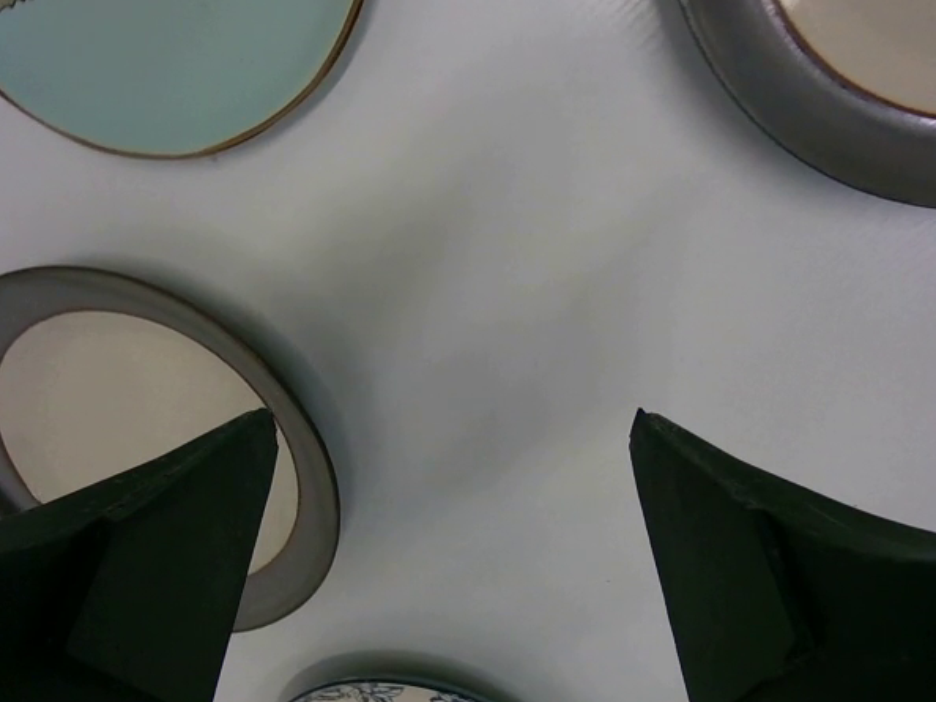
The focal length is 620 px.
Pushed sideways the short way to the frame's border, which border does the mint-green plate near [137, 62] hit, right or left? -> left
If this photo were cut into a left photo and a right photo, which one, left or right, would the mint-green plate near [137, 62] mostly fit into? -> left
